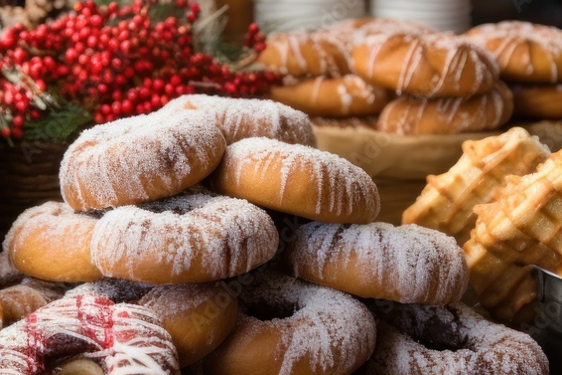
From the camera's point of view, which is nearer: the wicker basket or the stack of powdered donuts seen at (x=204, y=308)?
=> the stack of powdered donuts
How far is the red berry cluster from me, looking through this camera?
=> 941 millimetres
How far does the camera sit from the golden waffle seen at (x=474, y=181)?
=> 900 millimetres
Calculate the distance from the wicker basket seen at (x=1, y=193) to the red berry cluster seen at (x=88, y=61).
=> 98 millimetres
